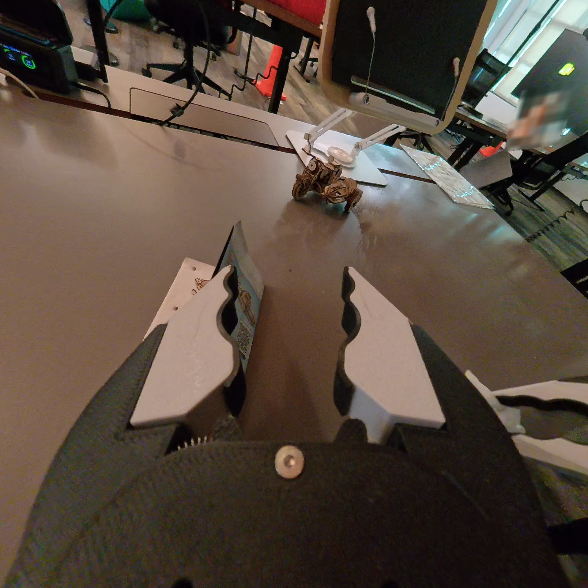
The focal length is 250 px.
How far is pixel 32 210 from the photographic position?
9.34 inches

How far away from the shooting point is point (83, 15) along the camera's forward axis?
221.7 centimetres

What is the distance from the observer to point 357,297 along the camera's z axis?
4.19 inches

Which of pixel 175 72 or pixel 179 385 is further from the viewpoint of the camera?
pixel 175 72

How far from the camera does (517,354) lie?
37.7cm

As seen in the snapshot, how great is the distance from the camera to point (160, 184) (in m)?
0.320

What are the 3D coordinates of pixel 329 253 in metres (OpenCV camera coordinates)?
(0.052, -0.060, 0.360)

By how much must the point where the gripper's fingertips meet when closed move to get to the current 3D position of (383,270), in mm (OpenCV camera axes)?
(139, -21, 230)

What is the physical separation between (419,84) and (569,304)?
566 mm

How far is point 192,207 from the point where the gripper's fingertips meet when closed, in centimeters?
23.0

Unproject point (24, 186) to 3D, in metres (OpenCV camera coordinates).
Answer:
(-0.272, -0.108, 0.249)

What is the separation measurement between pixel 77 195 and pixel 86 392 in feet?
0.706

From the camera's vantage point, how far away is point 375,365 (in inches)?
3.00

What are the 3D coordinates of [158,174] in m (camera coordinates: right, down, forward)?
(-0.181, -0.160, 0.329)

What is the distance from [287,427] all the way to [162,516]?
0.179 m

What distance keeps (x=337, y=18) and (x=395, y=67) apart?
0.396 feet

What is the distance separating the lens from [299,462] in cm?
5.2

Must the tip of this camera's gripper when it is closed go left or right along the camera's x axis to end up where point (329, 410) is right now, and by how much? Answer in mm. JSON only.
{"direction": "right", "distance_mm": 32}

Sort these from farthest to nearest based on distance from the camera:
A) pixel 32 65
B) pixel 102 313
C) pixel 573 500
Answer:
pixel 32 65, pixel 573 500, pixel 102 313

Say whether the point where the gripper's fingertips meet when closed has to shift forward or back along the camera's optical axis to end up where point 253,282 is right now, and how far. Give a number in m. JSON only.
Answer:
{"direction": "forward", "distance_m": 0.097}

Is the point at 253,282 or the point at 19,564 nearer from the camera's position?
the point at 19,564

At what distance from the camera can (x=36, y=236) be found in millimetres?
224

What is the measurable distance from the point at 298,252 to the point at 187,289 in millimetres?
154

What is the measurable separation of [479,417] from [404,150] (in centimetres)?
94.1

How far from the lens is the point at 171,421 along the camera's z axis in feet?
0.201

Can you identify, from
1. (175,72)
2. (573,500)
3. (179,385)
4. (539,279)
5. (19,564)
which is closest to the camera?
(19,564)
